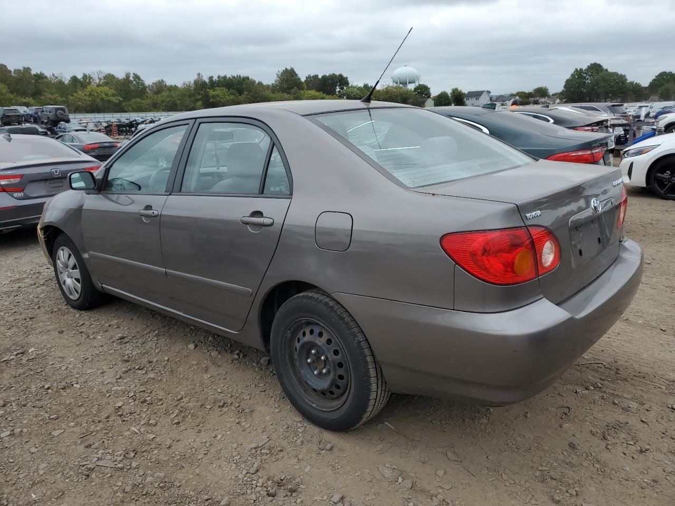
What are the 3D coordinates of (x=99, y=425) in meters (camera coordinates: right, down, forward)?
(-1.30, 0.94, 2.91)

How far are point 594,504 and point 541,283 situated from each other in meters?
0.93

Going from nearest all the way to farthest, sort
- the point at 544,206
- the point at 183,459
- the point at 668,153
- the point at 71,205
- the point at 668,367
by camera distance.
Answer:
the point at 544,206
the point at 183,459
the point at 668,367
the point at 71,205
the point at 668,153

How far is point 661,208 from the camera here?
7.75m

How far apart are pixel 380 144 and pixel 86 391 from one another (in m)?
2.32

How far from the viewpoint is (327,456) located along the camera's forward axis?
257cm

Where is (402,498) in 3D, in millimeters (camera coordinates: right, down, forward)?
(275, 1049, 2264)

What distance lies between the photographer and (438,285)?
2111 mm

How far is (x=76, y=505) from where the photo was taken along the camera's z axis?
2.33m

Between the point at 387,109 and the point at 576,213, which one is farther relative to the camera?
the point at 387,109

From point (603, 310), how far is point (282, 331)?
1.53 m

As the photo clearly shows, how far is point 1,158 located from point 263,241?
5.96 metres

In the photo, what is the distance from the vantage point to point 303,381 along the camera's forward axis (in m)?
2.77

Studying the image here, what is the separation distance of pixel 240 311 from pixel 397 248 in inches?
46.4

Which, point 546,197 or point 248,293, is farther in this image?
point 248,293

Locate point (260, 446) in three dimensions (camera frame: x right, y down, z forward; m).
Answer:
(-0.39, 0.98, 2.67)

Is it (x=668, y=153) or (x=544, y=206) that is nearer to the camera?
(x=544, y=206)

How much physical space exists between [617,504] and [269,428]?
1.64 metres

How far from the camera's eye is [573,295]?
7.66ft

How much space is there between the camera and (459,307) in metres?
2.09

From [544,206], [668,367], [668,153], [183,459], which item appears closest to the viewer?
[544,206]

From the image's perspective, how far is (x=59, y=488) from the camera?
244 cm

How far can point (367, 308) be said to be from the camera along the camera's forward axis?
231 centimetres
